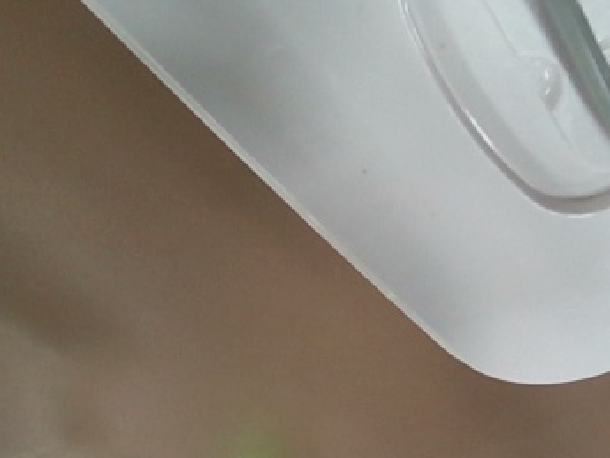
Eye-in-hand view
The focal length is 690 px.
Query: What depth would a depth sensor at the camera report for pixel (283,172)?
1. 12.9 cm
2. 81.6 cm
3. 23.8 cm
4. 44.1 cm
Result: 3
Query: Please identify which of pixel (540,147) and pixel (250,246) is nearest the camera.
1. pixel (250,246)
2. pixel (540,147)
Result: 2
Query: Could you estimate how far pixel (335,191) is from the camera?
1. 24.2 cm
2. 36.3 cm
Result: 1
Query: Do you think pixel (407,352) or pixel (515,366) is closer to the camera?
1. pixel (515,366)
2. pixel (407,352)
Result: 1
